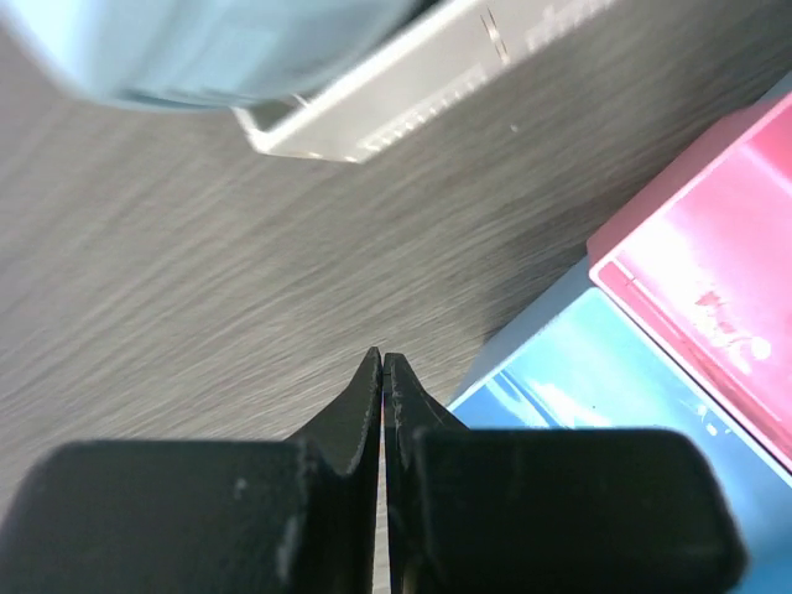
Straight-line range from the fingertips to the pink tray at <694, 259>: 147 millimeters.
